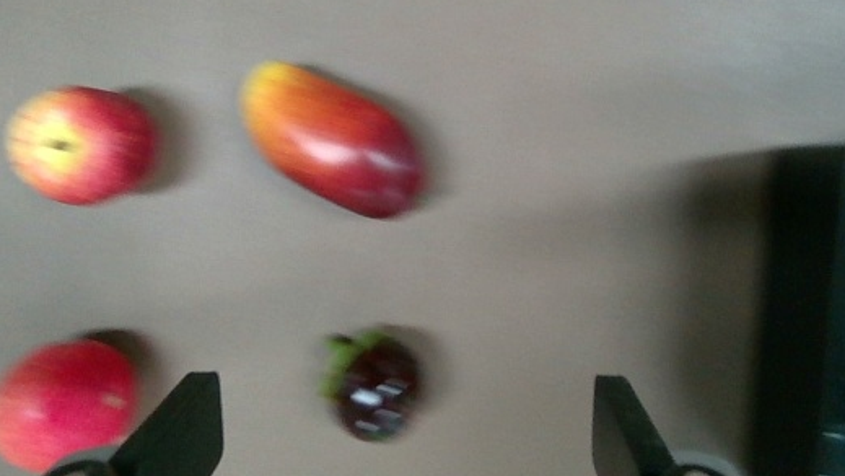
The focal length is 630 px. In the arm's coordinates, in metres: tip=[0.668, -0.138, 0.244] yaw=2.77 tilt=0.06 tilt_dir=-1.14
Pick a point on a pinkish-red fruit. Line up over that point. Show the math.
Pinkish-red fruit: pixel (62, 401)
Spot straight below the gripper: (446, 247)
Error right in the image ≈ -0.224 m
Error up in the image ≈ -0.079 m
Image right, in the arm's axes = (cos(yaw), sin(yaw)) = (cos(2.77), sin(2.77)) = (-0.932, 0.363)
Image up, in the arm's axes = (-sin(yaw), cos(yaw)) = (-0.363, -0.932)
Move = error right * image right + error up * image up = -0.224 * (-0.932, 0.363) + (-0.079) * (-0.363, -0.932) = (0.237, -0.008) m
New position = tip + move = (0.668, -0.138) + (0.237, -0.008) = (0.905, -0.146) m
Length of the move = sqrt(0.237^2 + (-0.008)^2) = 0.237 m
Already lined up (within 0.02 m)? 0.237 >= 0.02, so no
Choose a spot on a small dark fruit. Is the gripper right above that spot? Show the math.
Small dark fruit: pixel (375, 383)
Spot straight below the gripper: (446, 247)
Error right in the image ≈ -0.041 m
Error up in the image ≈ -0.072 m
Image right, in the arm's axes = (cos(yaw), sin(yaw)) = (cos(2.77), sin(2.77)) = (-0.932, 0.363)
Image up, in the arm's axes = (-sin(yaw), cos(yaw)) = (-0.363, -0.932)
Move = error right * image right + error up * image up = -0.041 * (-0.932, 0.363) + (-0.072) * (-0.363, -0.932) = (0.064, 0.052) m
New position = tip + move = (0.668, -0.138) + (0.064, 0.052) = (0.732, -0.086) m
Length of the move = sqrt(0.064^2 + 0.052^2) = 0.082 m
Lined up (within 0.02 m)? 0.082 >= 0.02, so no
